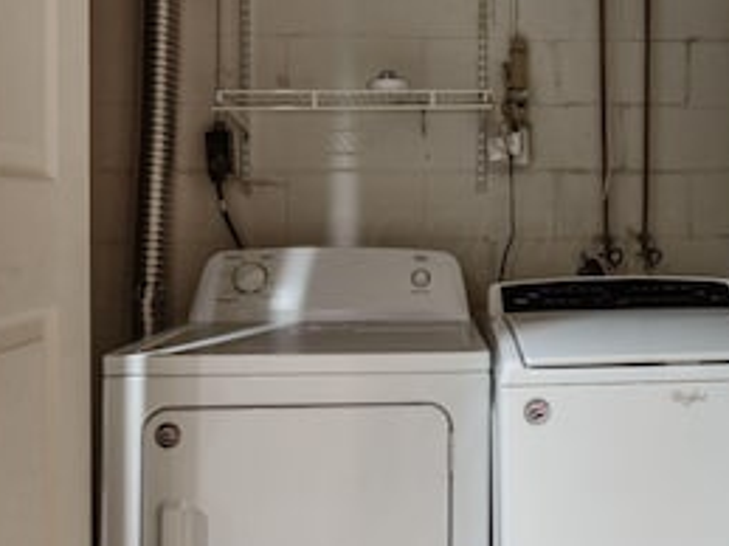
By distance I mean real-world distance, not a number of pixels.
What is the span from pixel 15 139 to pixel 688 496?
1.24 metres

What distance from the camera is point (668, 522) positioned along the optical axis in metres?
1.59

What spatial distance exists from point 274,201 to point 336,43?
0.46 metres

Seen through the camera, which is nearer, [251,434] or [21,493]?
[21,493]

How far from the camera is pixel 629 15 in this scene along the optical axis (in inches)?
95.2

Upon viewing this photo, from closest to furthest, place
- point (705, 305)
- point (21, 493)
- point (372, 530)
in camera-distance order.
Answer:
1. point (21, 493)
2. point (372, 530)
3. point (705, 305)

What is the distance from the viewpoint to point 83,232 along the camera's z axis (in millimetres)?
1494

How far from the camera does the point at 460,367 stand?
1.72m

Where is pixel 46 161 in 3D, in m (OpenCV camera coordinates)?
(-0.44, -0.16, 1.35)

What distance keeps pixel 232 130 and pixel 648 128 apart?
1.15 meters

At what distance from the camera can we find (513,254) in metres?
2.46

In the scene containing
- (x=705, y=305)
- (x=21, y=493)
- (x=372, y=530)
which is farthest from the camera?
(x=705, y=305)

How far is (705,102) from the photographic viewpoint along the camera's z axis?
2.42 meters

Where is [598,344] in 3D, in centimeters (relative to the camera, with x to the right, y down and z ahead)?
(45, 14, 168)

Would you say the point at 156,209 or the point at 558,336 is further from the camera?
the point at 156,209

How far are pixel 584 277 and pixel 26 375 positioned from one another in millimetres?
1463

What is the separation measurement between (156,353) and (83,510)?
326 mm

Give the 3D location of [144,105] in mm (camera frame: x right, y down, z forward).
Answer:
(-545, -431, 2385)

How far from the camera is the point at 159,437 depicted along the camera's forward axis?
68.1 inches

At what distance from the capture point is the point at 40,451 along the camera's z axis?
1367mm

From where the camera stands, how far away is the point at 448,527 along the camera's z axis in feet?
5.64

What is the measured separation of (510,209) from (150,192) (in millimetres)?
943
